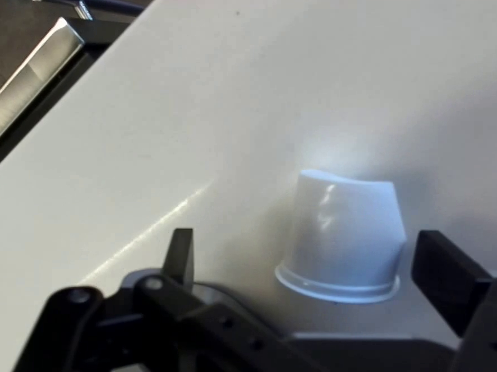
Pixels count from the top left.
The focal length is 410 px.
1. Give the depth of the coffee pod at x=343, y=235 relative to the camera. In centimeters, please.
The camera is 16.4 cm from the coffee pod at x=343, y=235.
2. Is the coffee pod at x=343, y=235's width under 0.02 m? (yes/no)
No
